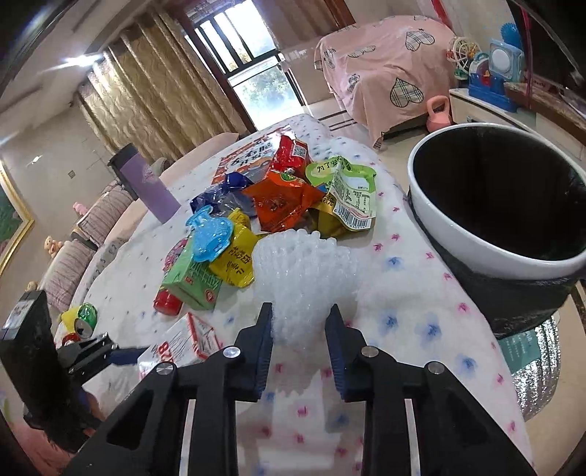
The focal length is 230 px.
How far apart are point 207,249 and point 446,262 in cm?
17.5

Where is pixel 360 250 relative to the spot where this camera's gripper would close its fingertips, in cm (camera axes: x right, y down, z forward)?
(4.8, -3.7, 4.3)

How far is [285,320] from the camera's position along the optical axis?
0.368ft

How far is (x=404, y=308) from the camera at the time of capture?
0.13 metres

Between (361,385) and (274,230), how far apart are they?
0.525 feet

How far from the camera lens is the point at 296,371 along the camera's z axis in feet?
0.43

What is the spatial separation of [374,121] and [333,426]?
1.36 m

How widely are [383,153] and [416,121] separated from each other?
340mm

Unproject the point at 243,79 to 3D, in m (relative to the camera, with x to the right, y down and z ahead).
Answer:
(-0.872, -2.733, 2.739)

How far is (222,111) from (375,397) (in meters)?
2.32

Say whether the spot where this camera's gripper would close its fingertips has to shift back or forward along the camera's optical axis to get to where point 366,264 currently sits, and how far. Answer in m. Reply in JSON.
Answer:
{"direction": "forward", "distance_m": 0.032}

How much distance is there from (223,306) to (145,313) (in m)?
0.15

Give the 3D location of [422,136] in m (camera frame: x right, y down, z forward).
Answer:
(0.776, -0.717, 1.114)

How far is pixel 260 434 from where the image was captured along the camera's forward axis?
106 millimetres

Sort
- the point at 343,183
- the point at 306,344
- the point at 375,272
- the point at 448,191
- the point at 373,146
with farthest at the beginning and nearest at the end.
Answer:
the point at 373,146 > the point at 448,191 > the point at 343,183 > the point at 375,272 > the point at 306,344

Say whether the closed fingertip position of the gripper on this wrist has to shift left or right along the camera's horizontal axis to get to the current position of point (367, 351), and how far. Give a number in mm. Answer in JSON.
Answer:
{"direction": "right", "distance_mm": 25}

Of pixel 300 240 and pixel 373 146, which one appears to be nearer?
pixel 300 240

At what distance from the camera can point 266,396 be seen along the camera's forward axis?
125 mm

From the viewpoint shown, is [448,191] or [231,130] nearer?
[448,191]

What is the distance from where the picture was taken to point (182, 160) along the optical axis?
178.9cm

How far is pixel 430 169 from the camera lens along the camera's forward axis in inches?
7.65

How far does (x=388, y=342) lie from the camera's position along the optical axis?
119 millimetres

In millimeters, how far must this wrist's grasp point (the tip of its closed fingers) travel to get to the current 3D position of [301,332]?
19

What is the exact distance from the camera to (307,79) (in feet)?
8.74

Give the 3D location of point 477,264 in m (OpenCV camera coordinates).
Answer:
(0.110, 0.008, 0.106)

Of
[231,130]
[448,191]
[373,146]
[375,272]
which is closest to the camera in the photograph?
[375,272]

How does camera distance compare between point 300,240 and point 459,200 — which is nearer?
point 300,240
